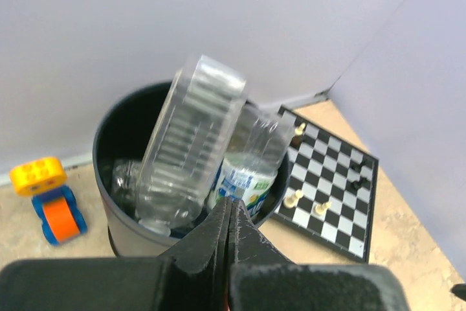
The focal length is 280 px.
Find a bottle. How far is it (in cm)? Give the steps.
Position in the image: (262, 133)
Endpoints: (224, 156), (276, 176)
Apparent size = sqrt((276 - 224)^2 + (176 - 156)^2) = 56 px
Actual size: about 6.7 cm
Depth = focal length * actual size / apparent size = 280 * 6.7 / 56 = 33.5 cm
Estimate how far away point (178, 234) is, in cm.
30.9
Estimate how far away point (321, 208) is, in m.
0.622
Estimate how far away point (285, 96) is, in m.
0.782
